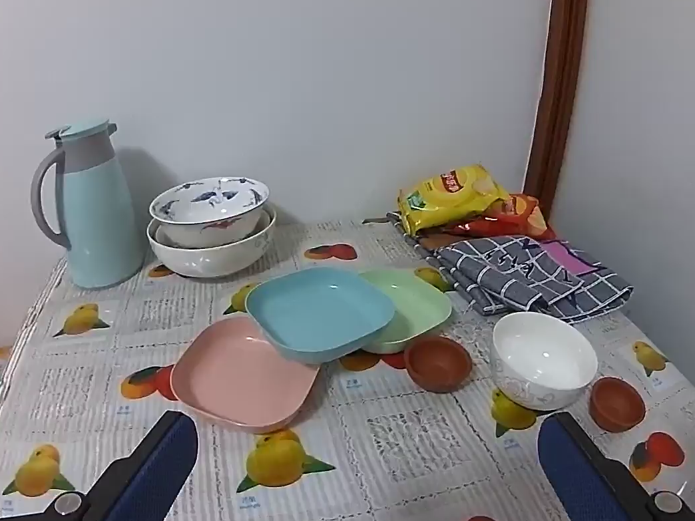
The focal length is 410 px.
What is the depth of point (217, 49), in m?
0.520
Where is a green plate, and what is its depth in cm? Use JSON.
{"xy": [421, 309], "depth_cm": 52.8}
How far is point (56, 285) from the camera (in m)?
0.509
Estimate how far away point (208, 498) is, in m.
0.294
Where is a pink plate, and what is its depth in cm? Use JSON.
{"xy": [229, 375], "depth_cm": 40.7}
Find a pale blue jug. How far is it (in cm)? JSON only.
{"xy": [96, 213], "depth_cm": 46.4}
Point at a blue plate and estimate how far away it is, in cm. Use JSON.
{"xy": [317, 315], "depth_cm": 45.2}
